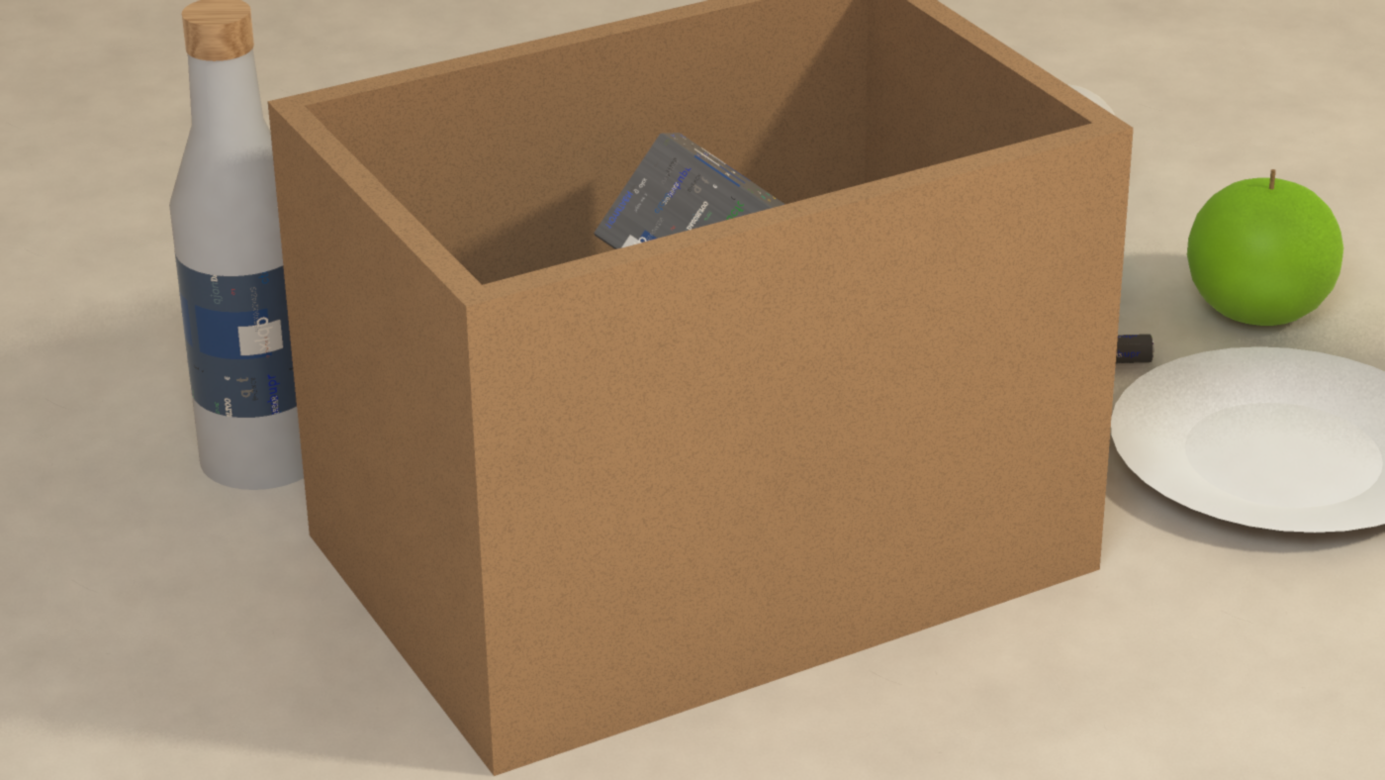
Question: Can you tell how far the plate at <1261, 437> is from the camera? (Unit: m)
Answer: 1.38 metres

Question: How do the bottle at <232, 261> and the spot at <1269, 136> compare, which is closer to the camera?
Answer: the bottle at <232, 261>

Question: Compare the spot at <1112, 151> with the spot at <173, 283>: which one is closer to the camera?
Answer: the spot at <1112, 151>

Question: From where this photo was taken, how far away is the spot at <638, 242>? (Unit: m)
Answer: 1.17 metres

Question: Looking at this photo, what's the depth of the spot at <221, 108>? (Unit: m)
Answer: 1.27 metres

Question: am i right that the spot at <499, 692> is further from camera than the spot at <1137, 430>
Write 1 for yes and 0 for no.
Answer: 0

